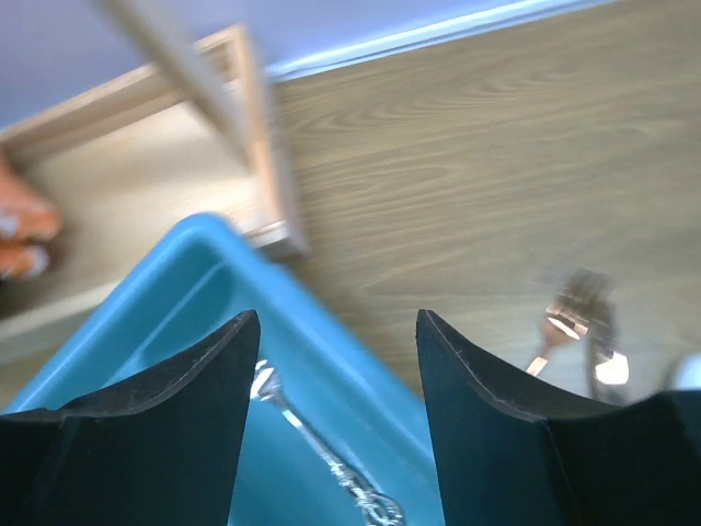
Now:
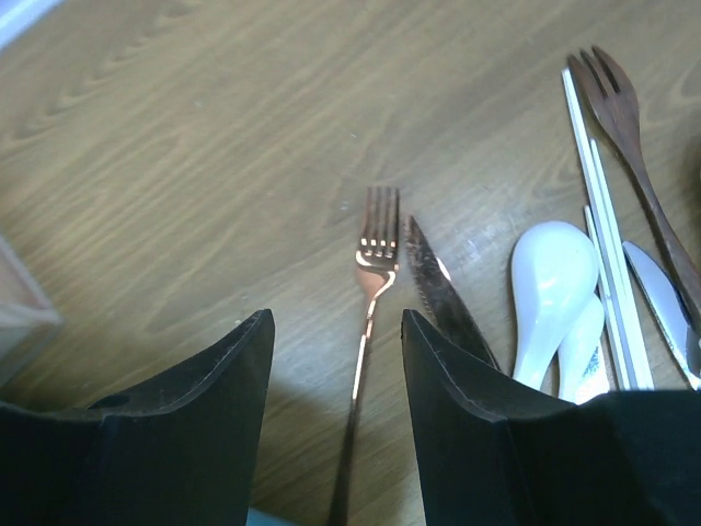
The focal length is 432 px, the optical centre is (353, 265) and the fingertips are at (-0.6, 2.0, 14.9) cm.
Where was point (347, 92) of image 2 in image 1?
[591, 194]
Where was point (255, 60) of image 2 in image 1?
[529, 143]
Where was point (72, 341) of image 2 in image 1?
[310, 272]
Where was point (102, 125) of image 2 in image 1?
[398, 140]
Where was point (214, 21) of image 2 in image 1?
[510, 105]
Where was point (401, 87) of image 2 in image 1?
[637, 208]
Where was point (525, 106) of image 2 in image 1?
out of view
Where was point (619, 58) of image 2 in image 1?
out of view
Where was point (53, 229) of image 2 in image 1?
[330, 192]
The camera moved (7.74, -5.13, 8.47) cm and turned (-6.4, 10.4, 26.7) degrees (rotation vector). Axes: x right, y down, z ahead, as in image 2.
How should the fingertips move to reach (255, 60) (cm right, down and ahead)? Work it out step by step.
Match in image 1: (529, 143)
Lens distortion: small
With the camera's turn undone = (529, 143) rotated by (6.4, -10.4, -26.7) degrees = (368, 47)
Disparity in x = 368 - 255 = 113 px
Pixels from centre = 368 - 353 = 15 px
Depth = (focal length * move right - pixels from centre * move ahead) / disparity = (432 * 7.74 - 15 * 8.47) / 113 = (3343.68 - 127.05) / 113 = 3216.63 / 113 = 28.5 cm
Right of the camera = (x - centre x) * depth / focal length = (255 - 353) * 28.5 / 432 = -6.5 cm
Down from the camera = (y - centre y) * depth / focal length = (60 - 265) * 28.5 / 432 = -13.5 cm
From the fingertips = (right, down, depth) - fingertips = (-6.5, -13.5, 28.5) - (-0.6, 2.0, 14.9) = (-5.9, -15.5, 13.6) cm
Is that point where the fingertips would close? no
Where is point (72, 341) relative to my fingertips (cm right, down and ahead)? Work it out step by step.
Match in image 1: (310, 272)
Lens distortion: small
With the camera's turn undone = (310, 272) rotated by (6.4, -10.4, -26.7) degrees = (228, 262)
Disparity in x = 228 - 72 = 156 px
Pixels from centre = 228 - 353 = -125 px
Depth = (focal length * move right - pixels from centre * move ahead) / disparity = (432 * 7.74 - (-125) * 8.47) / 156 = (3343.68 - (-1058.75)) / 156 = 4402.43 / 156 = 28.2 cm
Right of the camera: about -18.6 cm
Down from the camera: about 5.0 cm
From the fingertips = (right, down, depth) - fingertips = (-18.6, 5.0, 28.2) - (-0.6, 2.0, 14.9) = (-18.0, 3.0, 13.3) cm
Is that point where the fingertips would close? no
